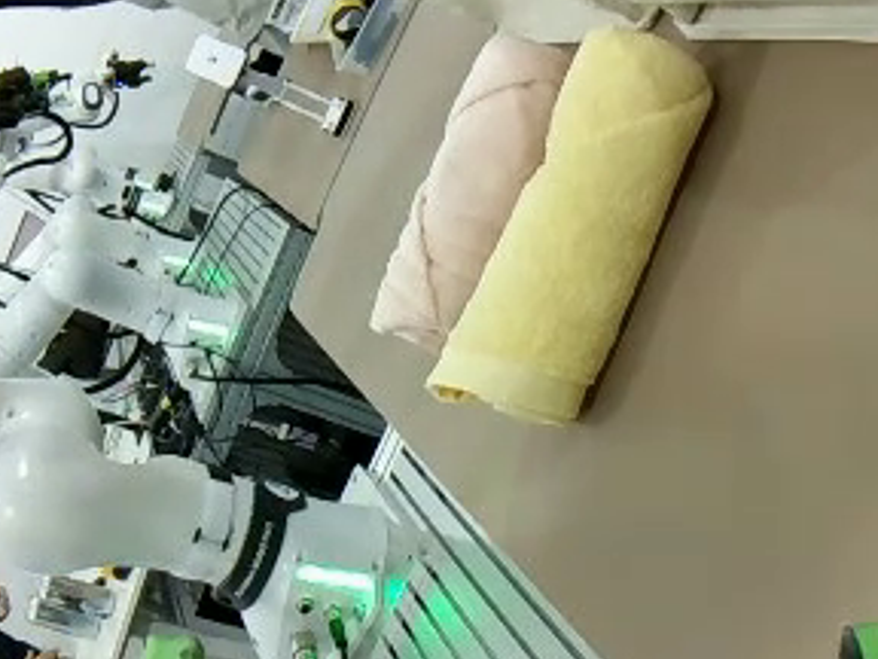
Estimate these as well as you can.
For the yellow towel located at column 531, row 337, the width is 0.072 m.
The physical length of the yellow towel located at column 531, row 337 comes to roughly 0.209 m.
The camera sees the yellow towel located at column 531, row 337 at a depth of 0.559 m.
